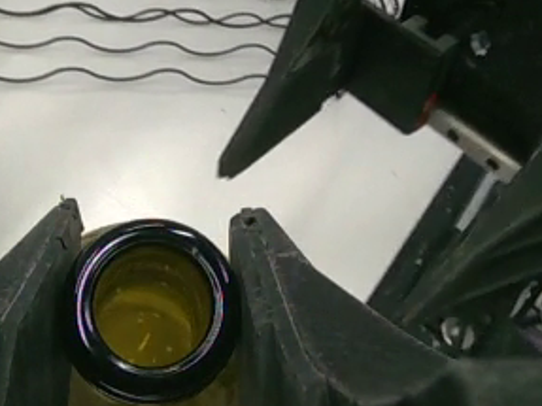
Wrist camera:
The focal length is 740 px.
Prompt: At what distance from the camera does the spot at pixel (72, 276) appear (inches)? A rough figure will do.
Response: 5 in.

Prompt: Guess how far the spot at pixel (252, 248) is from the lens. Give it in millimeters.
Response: 120 mm.

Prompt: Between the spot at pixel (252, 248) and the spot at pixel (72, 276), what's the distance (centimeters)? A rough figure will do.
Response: 3 cm.

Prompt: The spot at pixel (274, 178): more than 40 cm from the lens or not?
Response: Yep.

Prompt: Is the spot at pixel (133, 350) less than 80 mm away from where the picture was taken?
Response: Nope.

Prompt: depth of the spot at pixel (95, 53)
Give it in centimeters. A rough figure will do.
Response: 70 cm.

